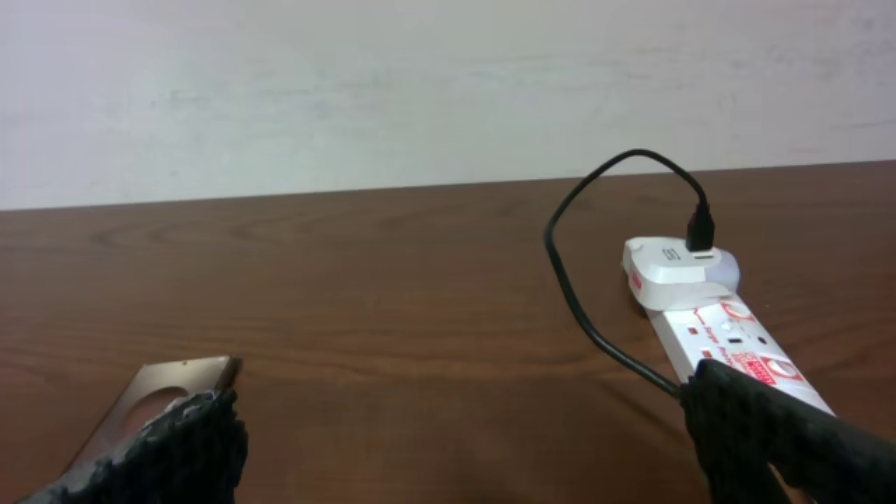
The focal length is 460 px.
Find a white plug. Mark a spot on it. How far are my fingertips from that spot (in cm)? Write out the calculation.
Where the fingertips would meet: at (442, 417), depth ≈ 9.5 cm
White plug: at (679, 279), depth ≈ 31.2 cm
Forward = object depth − fingertip depth = 31.2 − 9.5 = 21.7 cm
Right of the fingertips ≈ 16.3 cm
Down from the fingertips ≈ -1.5 cm
Distance = √(forward² + right² + down²) = √(21.7² + 16.3² + (-1.5)²) = 27.2 cm
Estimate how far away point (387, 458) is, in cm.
27.0
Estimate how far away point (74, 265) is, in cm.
51.4
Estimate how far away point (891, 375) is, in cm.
28.9
